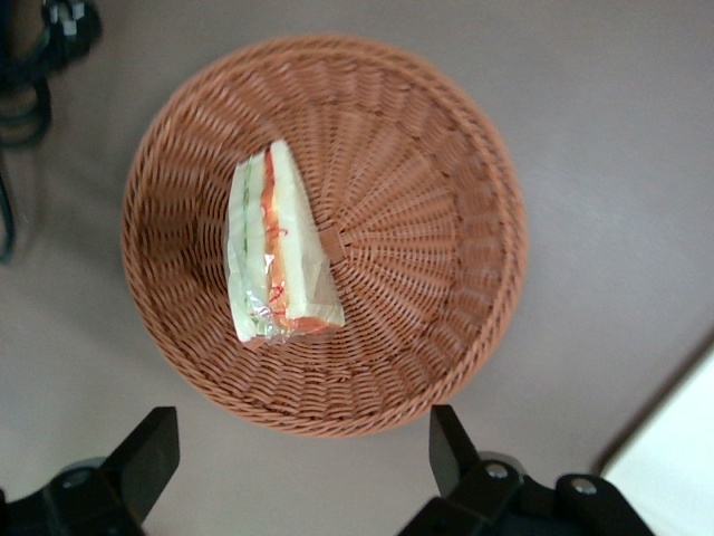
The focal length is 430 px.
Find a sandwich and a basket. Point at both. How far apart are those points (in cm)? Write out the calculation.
Sandwich: at (278, 252), depth ≈ 26.6 cm
Basket: at (430, 223), depth ≈ 34.5 cm
Difference across the image ≈ 10.9 cm
Depth difference = 34.5 - 26.6 = 7.9 cm
Straight-line distance = sqrt(difference across the image^2 + depth difference^2) = sqrt(10.9^2 + 7.9^2) = 13.5 cm
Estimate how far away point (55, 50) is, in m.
0.33
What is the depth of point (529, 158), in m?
0.34
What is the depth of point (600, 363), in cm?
37.6
